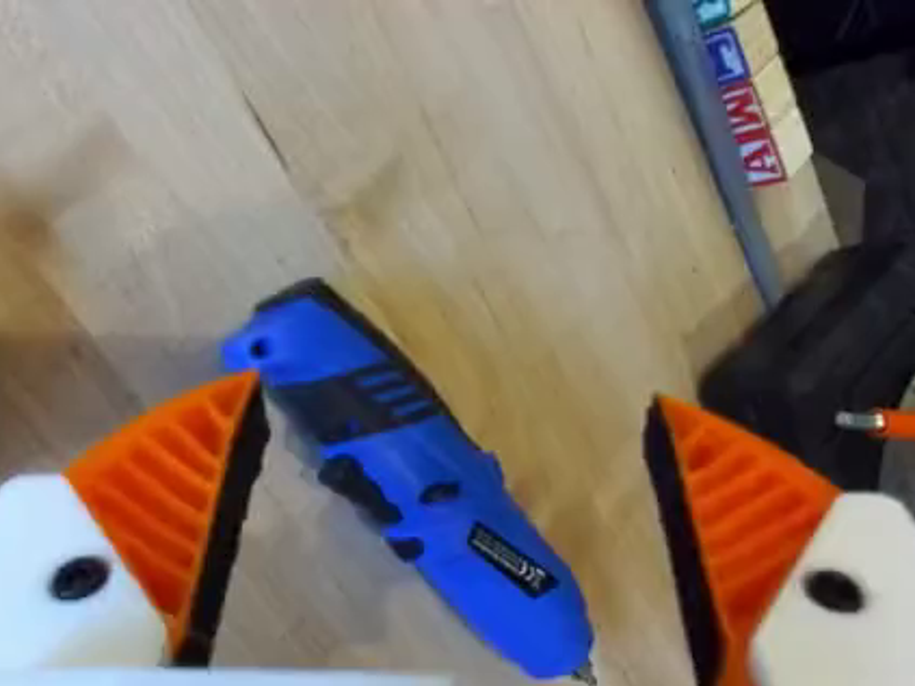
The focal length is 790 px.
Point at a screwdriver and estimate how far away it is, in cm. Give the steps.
Location: (414, 477)
Edges: (379, 534), (479, 447)
Apparent span = √((479 − 379)² + (534 − 447)²) = 133 px
Actual span ≈ 4.8 cm
Distance from the camera = focal length × actual span ÷ apparent span = 790 × 4.8 ÷ 133 = 28.5 cm
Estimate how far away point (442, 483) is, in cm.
28.3
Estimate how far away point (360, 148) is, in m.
0.302
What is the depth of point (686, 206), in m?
0.421
